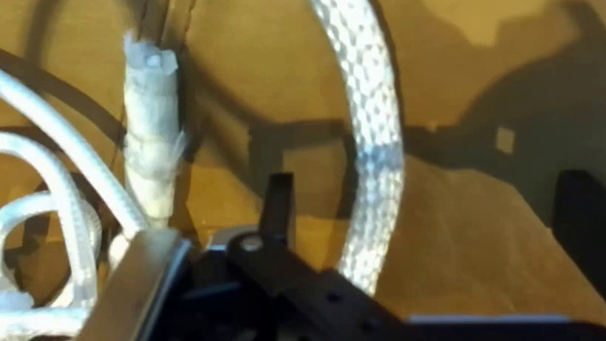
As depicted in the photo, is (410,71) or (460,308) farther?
(460,308)

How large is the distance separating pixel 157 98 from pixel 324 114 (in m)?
0.05

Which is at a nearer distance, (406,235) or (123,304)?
(123,304)

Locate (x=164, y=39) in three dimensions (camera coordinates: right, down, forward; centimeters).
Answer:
(-3.8, -3.6, 15.1)

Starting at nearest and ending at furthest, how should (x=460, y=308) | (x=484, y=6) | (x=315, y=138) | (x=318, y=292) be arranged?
(x=318, y=292) → (x=484, y=6) → (x=315, y=138) → (x=460, y=308)

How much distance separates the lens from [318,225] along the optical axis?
17.8 centimetres

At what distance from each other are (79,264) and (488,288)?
0.13 meters

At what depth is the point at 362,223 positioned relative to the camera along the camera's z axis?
0.542ft

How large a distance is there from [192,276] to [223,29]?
0.230ft

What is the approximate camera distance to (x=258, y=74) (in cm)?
15.6

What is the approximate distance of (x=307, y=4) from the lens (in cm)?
14.6

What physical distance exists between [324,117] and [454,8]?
0.05 metres

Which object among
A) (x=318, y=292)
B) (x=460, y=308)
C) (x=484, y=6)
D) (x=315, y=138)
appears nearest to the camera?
(x=318, y=292)

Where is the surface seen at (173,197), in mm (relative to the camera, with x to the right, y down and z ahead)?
(-41, 9, 175)

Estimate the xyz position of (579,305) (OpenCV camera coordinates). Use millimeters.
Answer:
(96, 46, 185)

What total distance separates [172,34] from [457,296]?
0.13m

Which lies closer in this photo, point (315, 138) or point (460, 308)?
point (315, 138)

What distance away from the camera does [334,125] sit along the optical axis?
162mm

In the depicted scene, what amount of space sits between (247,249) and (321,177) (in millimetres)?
56

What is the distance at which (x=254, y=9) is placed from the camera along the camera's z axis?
14.7 centimetres

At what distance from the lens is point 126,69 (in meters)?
0.15

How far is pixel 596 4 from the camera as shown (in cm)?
14.0

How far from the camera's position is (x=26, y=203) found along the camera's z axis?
0.17 meters
